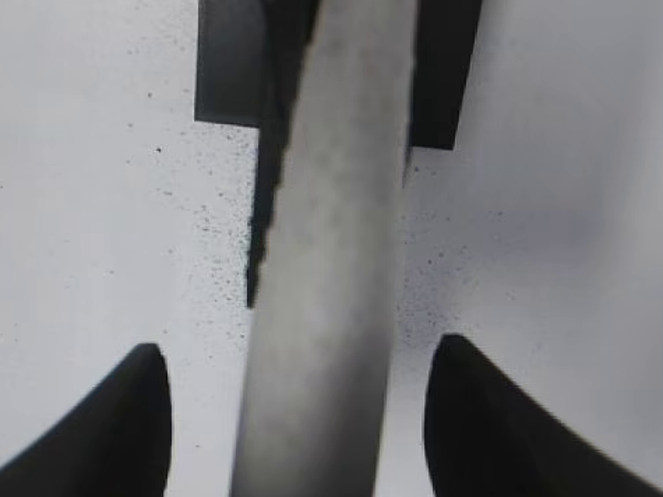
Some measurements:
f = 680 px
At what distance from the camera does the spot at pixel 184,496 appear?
About 270 mm.

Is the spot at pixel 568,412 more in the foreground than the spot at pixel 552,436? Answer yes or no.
No.

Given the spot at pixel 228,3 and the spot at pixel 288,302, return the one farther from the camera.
The spot at pixel 228,3.

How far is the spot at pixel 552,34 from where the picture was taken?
About 200 mm.

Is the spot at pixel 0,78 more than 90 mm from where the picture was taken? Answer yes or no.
Yes.

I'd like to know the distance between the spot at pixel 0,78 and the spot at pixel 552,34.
About 163 mm.

